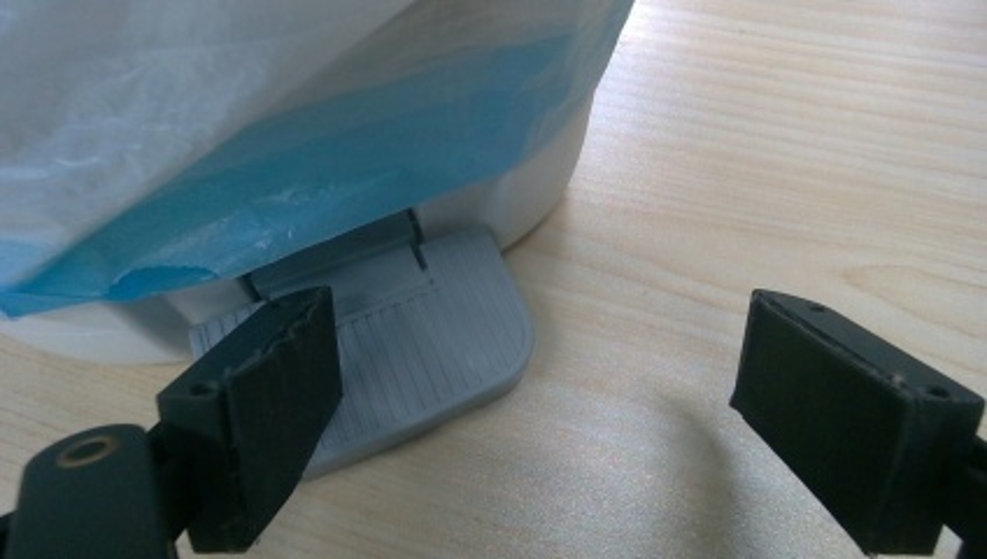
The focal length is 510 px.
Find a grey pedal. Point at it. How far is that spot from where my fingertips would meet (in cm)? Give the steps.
Where the fingertips would meet: pixel (532, 308), depth ≈ 11.2 cm
Grey pedal: pixel (431, 338), depth ≈ 11.3 cm
Ahead = object depth − fingertip depth = 11.3 − 11.2 = 0.1 cm
Right of the fingertips ≈ -2.2 cm
Down from the fingertips ≈ 0.7 cm
Total distance = √(ahead² + right² + down²) = √(0.1² + (-2.2)² + 0.7²) = 2.3 cm
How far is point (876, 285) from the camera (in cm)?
13.4
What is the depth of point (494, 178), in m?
0.11
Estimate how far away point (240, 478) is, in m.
0.06
